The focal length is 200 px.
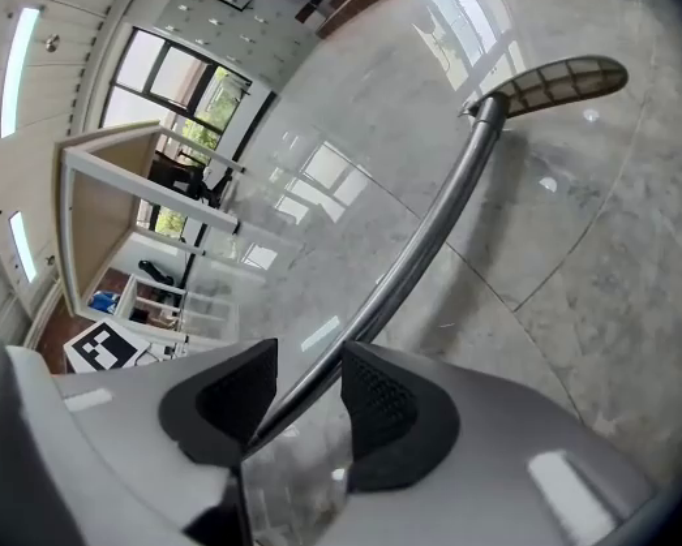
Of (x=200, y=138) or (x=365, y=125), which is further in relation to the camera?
(x=200, y=138)

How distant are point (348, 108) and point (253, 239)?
1.227 feet

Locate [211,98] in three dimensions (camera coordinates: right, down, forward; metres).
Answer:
(-1.823, -2.530, 1.818)

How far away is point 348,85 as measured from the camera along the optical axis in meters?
0.328

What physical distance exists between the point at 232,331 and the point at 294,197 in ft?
1.058

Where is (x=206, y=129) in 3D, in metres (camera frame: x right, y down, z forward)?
(-2.020, -2.179, 2.107)

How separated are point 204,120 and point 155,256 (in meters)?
2.776

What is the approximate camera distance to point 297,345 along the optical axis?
0.224 metres

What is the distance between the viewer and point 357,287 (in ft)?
0.607

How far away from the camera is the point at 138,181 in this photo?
38.9 cm

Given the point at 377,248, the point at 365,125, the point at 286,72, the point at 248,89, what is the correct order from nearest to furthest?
the point at 377,248 < the point at 365,125 < the point at 286,72 < the point at 248,89

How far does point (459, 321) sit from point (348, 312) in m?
0.095

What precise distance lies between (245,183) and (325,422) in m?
1.110

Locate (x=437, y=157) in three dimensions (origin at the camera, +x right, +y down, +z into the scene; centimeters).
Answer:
(8.9, -10.0, 15.2)

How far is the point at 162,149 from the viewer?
1.994 meters

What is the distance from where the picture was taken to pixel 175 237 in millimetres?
3126

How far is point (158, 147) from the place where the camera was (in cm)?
194.8

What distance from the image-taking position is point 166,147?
201.4 cm

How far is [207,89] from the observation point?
5.575 ft

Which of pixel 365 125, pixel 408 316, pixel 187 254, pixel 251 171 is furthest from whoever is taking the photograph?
pixel 187 254

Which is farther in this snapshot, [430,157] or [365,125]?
[365,125]

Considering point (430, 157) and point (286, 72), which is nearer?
point (430, 157)

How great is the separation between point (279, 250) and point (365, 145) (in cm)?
21.7
